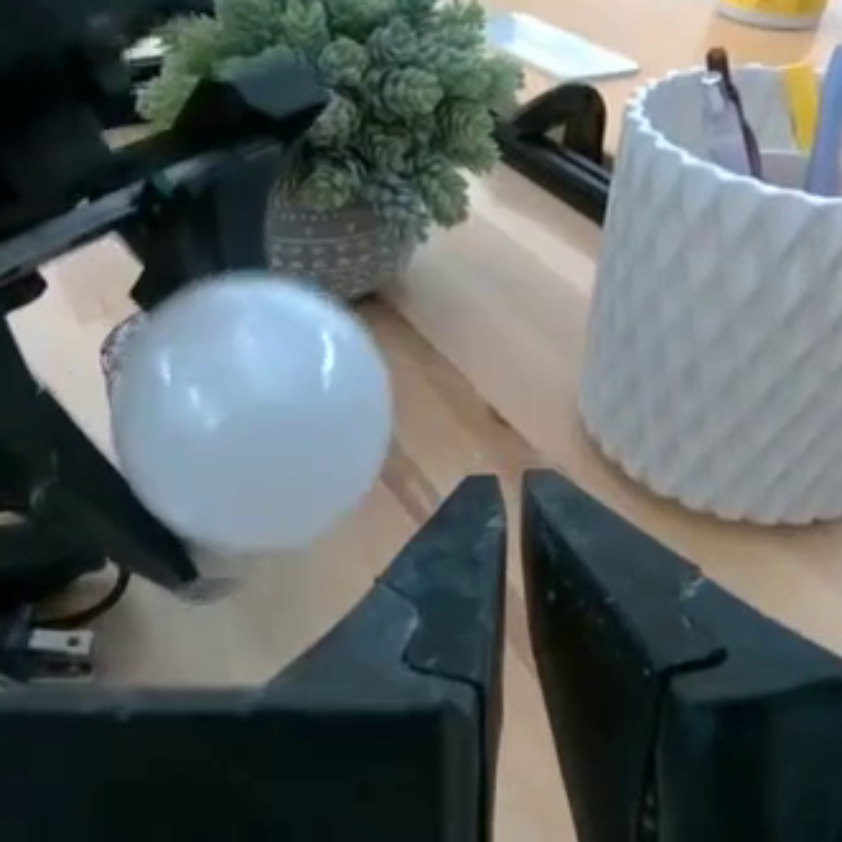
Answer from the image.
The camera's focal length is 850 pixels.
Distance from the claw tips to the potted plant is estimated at 244 mm.
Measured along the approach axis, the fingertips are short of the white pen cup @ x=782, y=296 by 118 mm.
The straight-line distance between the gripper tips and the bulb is 75 mm.
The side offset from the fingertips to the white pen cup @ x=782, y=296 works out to 79 mm to the right.
